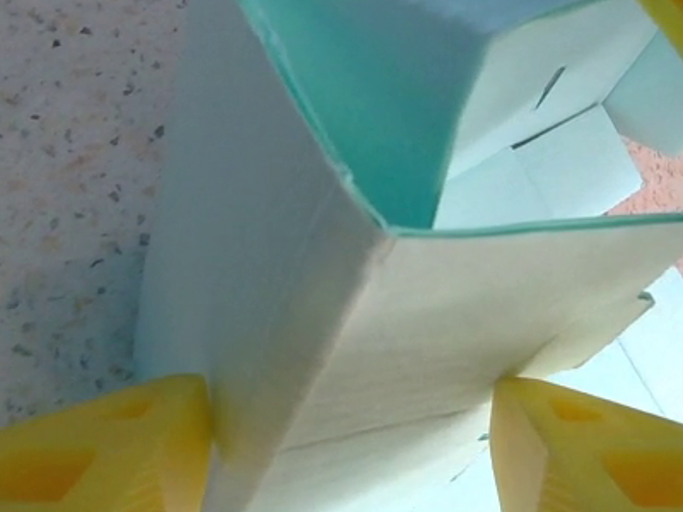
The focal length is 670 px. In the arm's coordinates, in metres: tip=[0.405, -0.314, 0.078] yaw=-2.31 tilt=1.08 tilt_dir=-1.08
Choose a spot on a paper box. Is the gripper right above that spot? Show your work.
Paper box: at (381, 46)
Where the gripper would land: (350, 410)
Error right in the picture ≈ -0.023 m (measured in the arm's xy plane; from this camera angle, the point appears right of the landing spot)
Error up in the picture ≈ 0.025 m
Picture right, in the arm's axes = (cos(yaw), sin(yaw)) = (cos(-2.31), sin(-2.31)) = (-0.674, -0.739)
Picture up, in the arm's axes = (-sin(yaw), cos(yaw)) = (0.739, -0.674)
Move = error right × picture right + error up × picture up = -0.023 × (-0.674, -0.739) + 0.025 × (0.739, -0.674) = (0.034, 0.000) m
New position = tip + move = (0.405, -0.314) + (0.034, 0.000) = (0.439, -0.314) m
Length of the move = √(0.034² + 0.000²) = 0.034 m
Lined up (within 0.02 m)? 0.034 ≥ 0.02, so no
